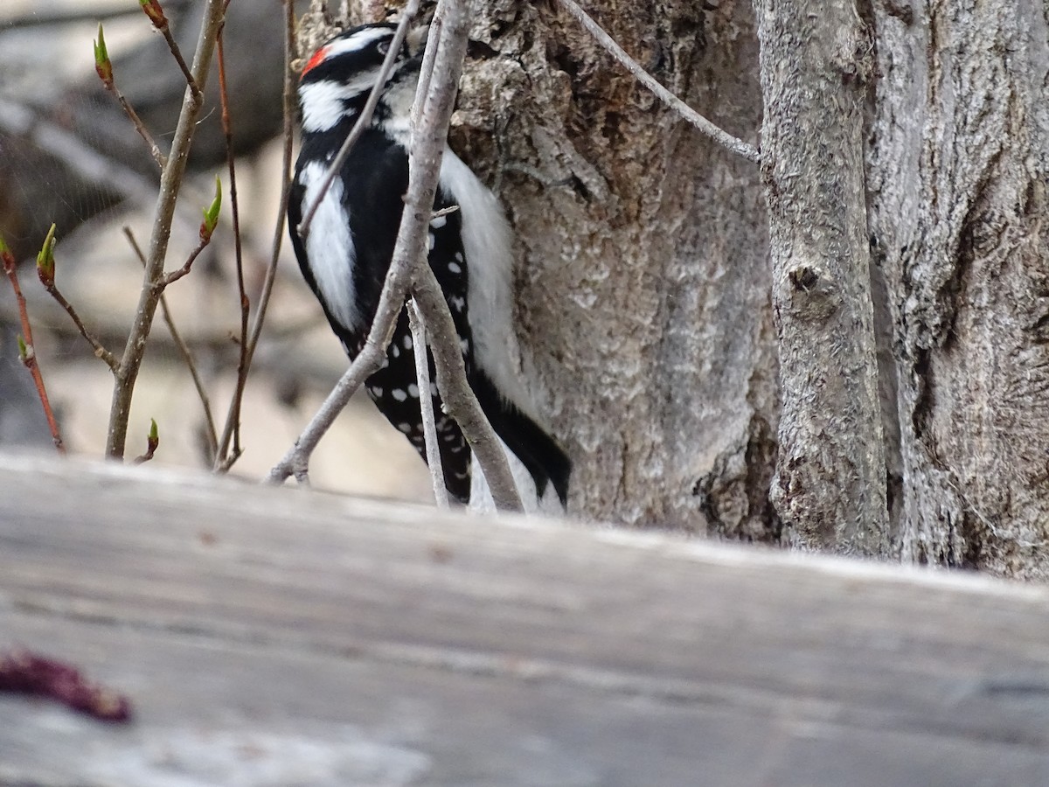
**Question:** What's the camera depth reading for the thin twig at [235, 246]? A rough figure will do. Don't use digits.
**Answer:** forty-six centimetres

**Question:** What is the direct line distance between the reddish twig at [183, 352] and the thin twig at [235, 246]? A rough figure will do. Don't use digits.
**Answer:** four centimetres

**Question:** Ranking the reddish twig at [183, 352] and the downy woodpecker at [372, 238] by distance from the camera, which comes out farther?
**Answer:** the downy woodpecker

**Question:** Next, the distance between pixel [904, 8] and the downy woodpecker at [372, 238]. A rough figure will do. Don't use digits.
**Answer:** nineteen centimetres

